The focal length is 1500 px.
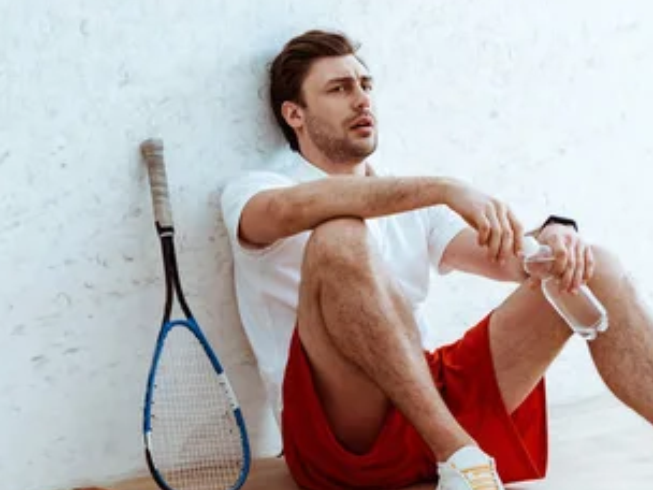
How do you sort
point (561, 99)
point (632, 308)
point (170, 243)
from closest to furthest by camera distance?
point (632, 308) < point (170, 243) < point (561, 99)

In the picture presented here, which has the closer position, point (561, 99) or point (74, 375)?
point (74, 375)

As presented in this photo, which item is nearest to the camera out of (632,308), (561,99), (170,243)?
(632,308)

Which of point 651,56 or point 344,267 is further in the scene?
point 651,56

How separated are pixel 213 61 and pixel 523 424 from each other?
1.01 m

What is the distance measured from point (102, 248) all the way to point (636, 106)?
1.55 meters

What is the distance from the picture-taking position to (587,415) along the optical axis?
11.6 ft

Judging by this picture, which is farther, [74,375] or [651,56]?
[651,56]

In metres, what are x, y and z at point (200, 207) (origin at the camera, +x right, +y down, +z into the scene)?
(-0.26, -0.08, 3.15)

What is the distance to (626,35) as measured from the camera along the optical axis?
3.86 metres

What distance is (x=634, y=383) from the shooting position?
8.18 ft

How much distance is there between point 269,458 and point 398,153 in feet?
2.47

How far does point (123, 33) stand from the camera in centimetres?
305

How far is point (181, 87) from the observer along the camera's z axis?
313 centimetres

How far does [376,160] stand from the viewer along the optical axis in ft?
11.1

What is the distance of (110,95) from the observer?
9.94ft

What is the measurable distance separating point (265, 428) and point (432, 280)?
21.3 inches

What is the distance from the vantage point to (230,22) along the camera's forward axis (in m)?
3.20

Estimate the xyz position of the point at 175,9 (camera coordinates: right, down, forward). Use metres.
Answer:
(-0.31, -0.49, 3.12)

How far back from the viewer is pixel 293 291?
2986 millimetres

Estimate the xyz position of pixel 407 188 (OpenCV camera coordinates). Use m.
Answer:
(0.14, -0.10, 2.60)

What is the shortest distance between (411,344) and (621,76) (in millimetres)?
1484

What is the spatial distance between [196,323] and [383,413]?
47 centimetres
